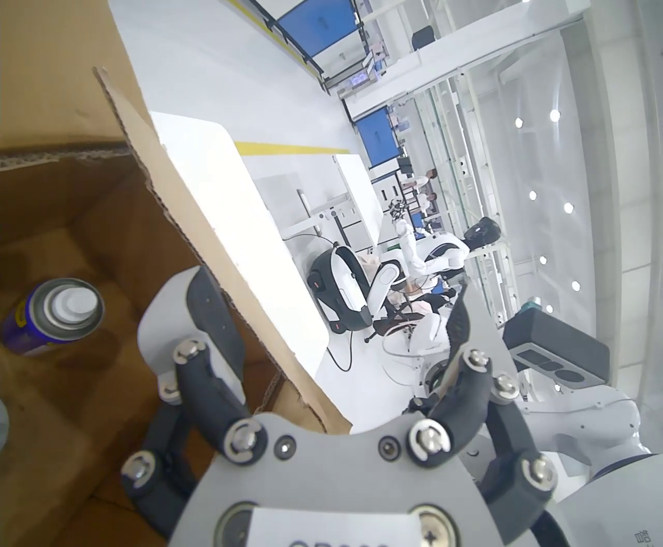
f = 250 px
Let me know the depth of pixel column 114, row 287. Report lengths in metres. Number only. 0.263
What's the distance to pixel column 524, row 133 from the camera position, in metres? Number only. 4.919
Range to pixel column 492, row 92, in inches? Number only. 189.9
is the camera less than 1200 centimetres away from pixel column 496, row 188 Yes.
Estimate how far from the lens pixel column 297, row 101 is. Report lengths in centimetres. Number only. 307.0
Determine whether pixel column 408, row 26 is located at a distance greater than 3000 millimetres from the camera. Yes.
